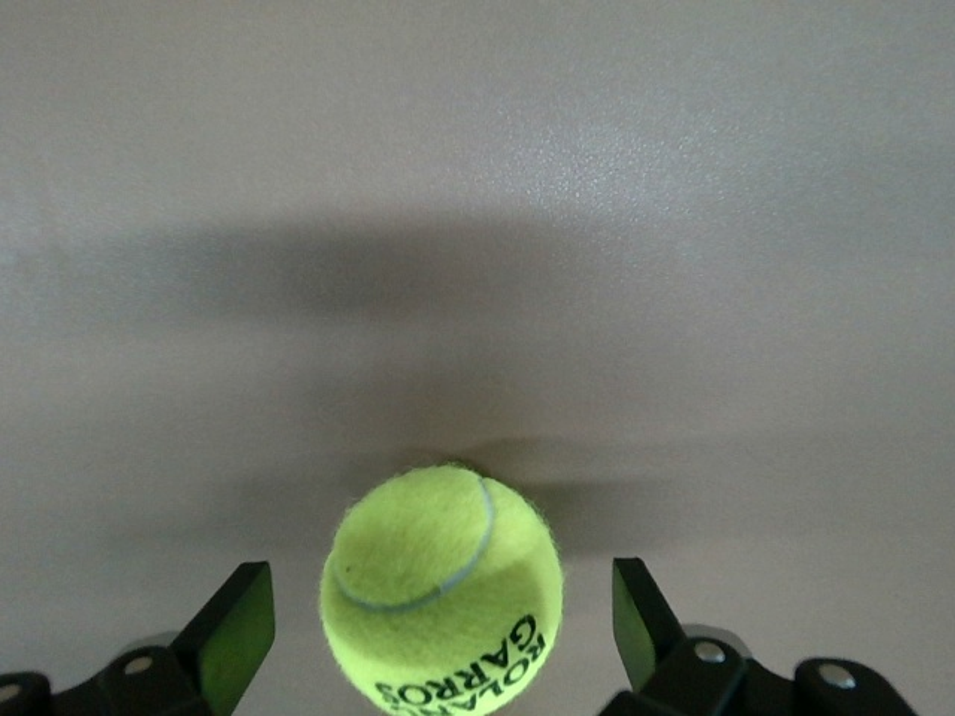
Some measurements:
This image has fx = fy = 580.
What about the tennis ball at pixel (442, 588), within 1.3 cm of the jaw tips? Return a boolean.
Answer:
false
